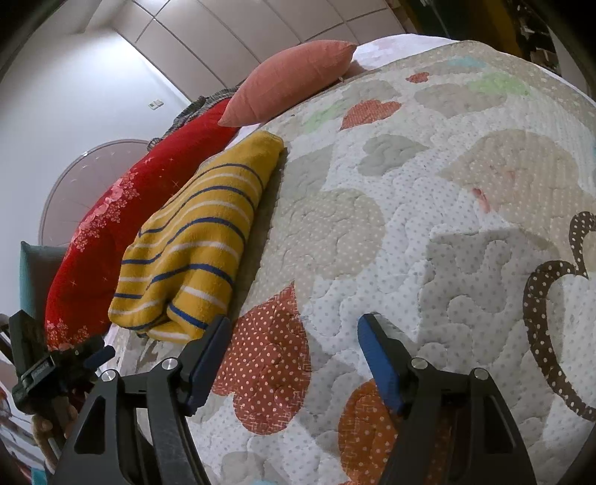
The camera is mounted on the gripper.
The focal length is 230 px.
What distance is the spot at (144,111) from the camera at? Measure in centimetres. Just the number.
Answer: 139.7
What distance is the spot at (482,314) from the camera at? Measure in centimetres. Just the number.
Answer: 7.4
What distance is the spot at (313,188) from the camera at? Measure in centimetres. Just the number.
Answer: 21.1
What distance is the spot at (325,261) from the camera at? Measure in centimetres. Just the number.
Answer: 15.0
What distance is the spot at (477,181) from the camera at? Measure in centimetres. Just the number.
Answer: 10.6
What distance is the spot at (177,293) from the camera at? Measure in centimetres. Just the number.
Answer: 17.9
